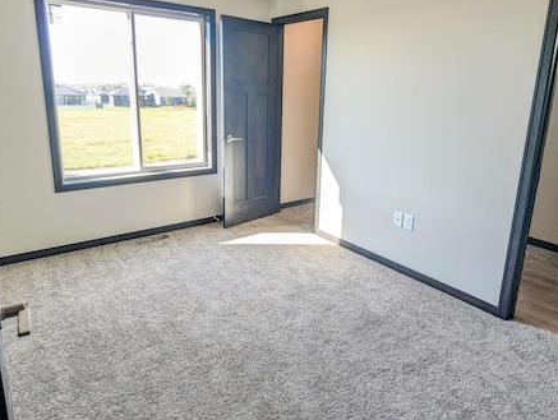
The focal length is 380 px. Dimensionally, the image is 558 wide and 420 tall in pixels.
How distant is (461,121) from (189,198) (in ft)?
8.73

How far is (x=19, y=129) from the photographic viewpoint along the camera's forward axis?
9.62ft

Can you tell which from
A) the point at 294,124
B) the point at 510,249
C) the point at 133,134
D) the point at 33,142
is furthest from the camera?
the point at 294,124

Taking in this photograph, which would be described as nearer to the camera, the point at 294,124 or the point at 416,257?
the point at 416,257

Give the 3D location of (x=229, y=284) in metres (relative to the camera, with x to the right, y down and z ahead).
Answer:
(-0.38, 0.55, 2.92)

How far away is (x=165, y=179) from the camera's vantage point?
3.76m

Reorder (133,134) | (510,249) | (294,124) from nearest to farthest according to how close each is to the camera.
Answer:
(510,249), (133,134), (294,124)

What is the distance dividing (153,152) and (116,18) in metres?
1.24

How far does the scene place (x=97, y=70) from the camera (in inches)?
126

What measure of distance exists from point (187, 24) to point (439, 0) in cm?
234

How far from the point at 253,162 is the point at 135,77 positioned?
147 cm

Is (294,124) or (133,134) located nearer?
(133,134)

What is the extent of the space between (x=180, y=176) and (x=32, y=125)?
4.42 ft

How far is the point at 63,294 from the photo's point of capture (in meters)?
2.72

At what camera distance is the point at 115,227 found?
11.8ft

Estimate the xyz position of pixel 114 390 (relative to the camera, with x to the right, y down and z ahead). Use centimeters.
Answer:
(-80, 86, 190)

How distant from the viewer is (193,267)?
3.16 meters

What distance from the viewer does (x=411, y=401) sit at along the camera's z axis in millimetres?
1881

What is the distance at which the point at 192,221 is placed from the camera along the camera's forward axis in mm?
4065

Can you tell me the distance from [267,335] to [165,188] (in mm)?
2045

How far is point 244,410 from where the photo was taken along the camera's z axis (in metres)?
1.81

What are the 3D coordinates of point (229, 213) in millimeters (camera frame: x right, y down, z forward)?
(-530, 27, 4028)
